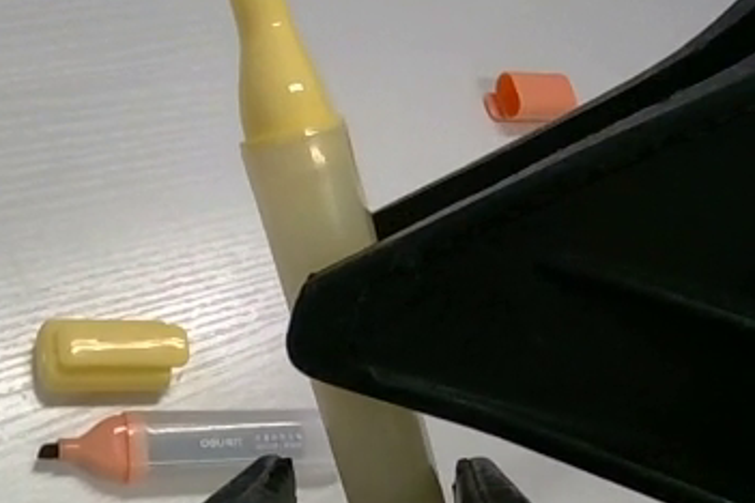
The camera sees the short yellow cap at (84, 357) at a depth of 258 mm.
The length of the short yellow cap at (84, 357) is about 46 mm.
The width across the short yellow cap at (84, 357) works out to 22 mm.
